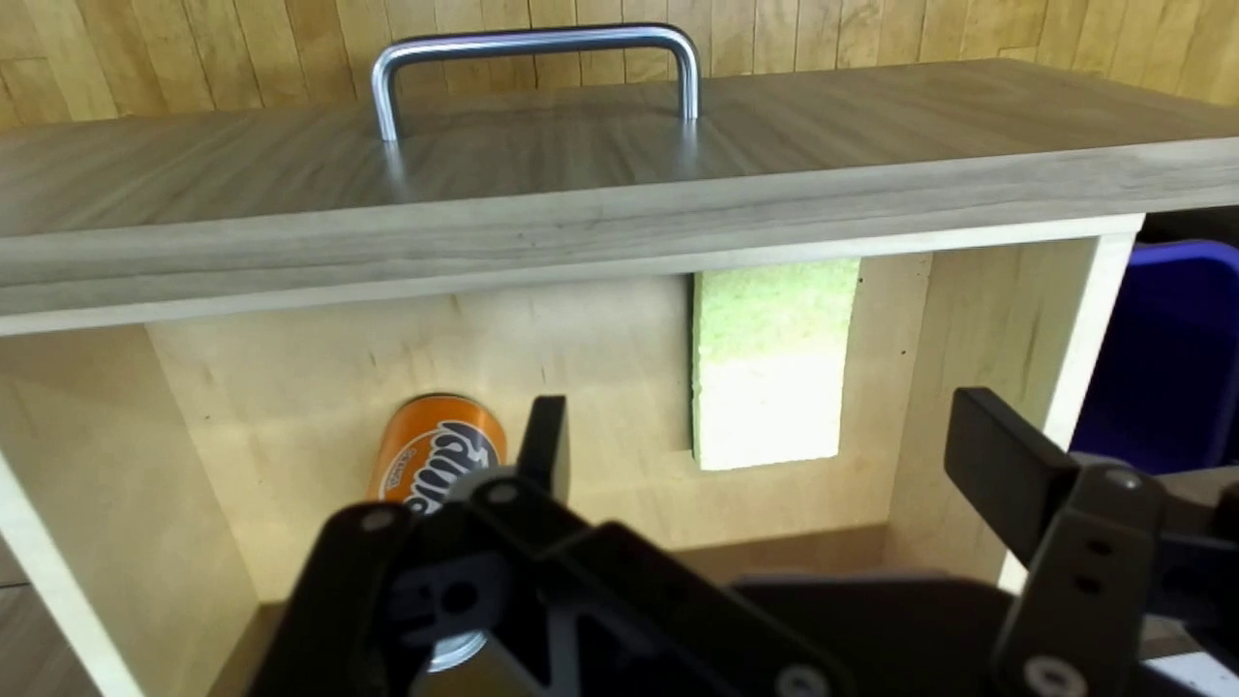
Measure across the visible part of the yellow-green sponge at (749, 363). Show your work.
True span ≈ 7.0 cm
Opposite edges: (691, 362), (845, 365)
Span in pixels = √((845 - 691)² + (365 - 362)²) = 154 px
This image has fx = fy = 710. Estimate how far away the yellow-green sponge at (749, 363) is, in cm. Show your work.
Distance = focal length × true span / span in pixels = 710 × 7.0 / 154 = 32.3 cm
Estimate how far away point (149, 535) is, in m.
0.281
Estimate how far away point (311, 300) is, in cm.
18.3
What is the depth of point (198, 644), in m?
0.308
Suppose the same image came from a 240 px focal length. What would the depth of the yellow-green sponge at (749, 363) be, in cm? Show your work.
Distance = focal length × true span / span in pixels = 240 × 7.0 / 154 = 10.9 cm
